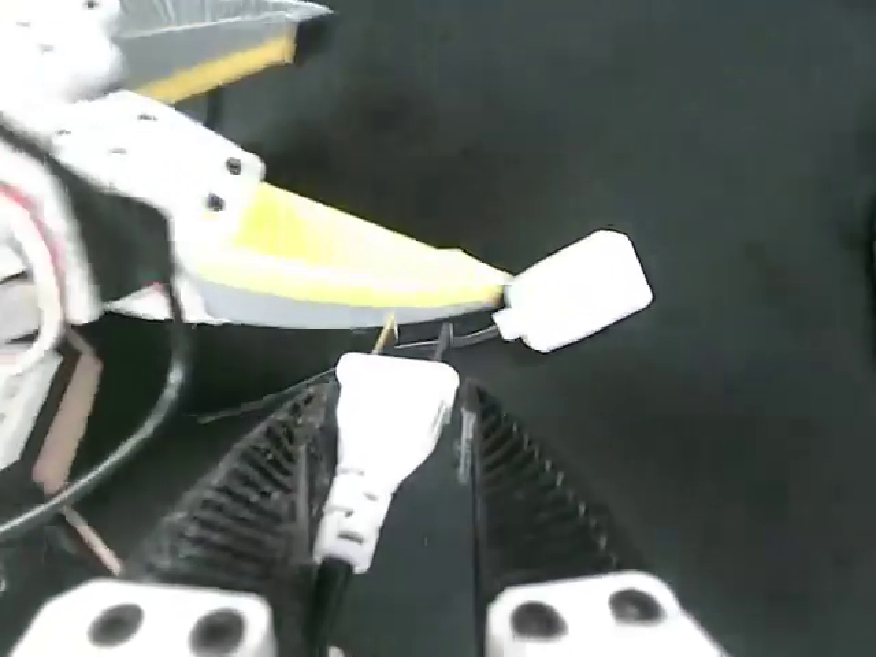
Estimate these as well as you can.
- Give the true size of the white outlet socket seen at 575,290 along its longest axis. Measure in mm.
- 58 millimeters
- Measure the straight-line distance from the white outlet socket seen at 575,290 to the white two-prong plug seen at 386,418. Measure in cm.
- 12.7 centimeters
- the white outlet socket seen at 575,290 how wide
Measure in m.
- 0.033 meters
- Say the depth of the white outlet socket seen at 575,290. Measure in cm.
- 23.3 centimeters
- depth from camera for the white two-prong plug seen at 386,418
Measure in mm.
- 127 millimeters
